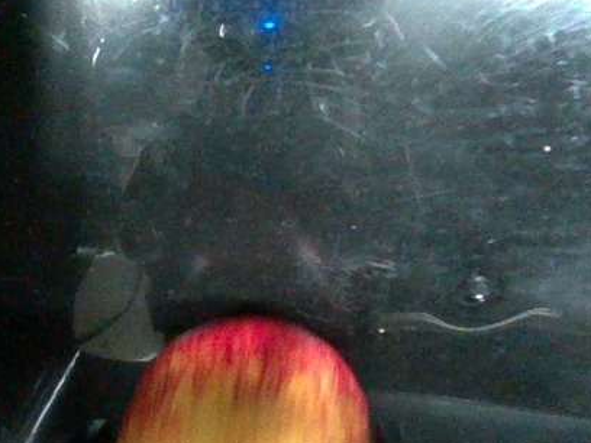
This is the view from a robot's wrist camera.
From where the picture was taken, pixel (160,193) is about 15.4 cm away.
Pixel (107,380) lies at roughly 17.8 cm from the camera.
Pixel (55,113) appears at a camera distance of 14.6 cm.
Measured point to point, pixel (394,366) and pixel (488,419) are 3.9 cm apart.
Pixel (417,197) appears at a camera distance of 15.5 cm.
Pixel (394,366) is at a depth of 17.6 cm.
